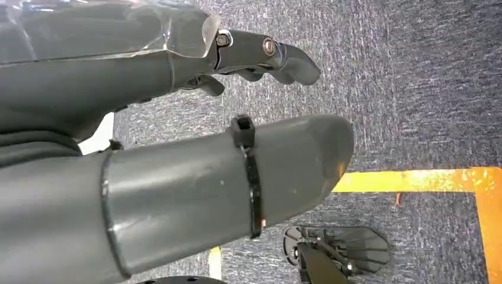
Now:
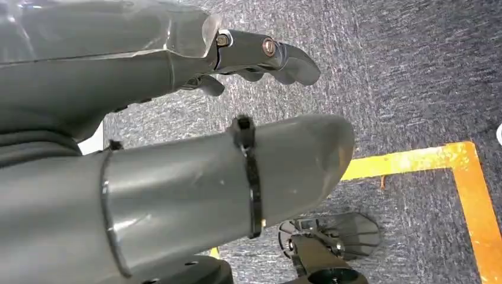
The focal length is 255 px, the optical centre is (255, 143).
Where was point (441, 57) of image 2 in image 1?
[477, 74]
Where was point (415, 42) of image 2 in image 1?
[450, 56]
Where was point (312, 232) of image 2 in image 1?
[319, 242]
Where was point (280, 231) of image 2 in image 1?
[285, 236]
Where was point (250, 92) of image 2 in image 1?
[267, 90]
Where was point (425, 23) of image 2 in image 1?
[463, 36]
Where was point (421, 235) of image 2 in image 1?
[433, 259]
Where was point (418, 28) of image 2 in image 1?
[454, 40]
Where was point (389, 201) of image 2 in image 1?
[403, 219]
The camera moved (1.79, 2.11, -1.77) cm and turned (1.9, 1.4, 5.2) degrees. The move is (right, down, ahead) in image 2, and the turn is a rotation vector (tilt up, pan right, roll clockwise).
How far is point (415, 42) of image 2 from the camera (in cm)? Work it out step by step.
Same point in image 1: (450, 56)
Lens distortion: small
Corrected for the turn = (450, 56) rotated by (-1.9, -1.4, -5.2) degrees = (430, 50)
Parallax in x = 430 - 415 = 15 px
Pixels from centre = 430 - 255 = 175 px
Depth = (focal length · move right - pixels from centre · move ahead) / parallax = (255 · 1.79 - 175 · (-1.77)) / 15 = (456.45 - (-309.75)) / 15 = 766.2 / 15 = 51.1 cm
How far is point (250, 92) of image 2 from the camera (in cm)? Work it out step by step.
Same point in image 1: (267, 90)
Lens distortion: small
Corrected for the turn = (267, 90) rotated by (-1.9, -1.4, -5.2) degrees = (256, 98)
Parallax in x = 256 - 250 = 6 px, too small to triangulate
Depth by eye ≈ 70.5 cm
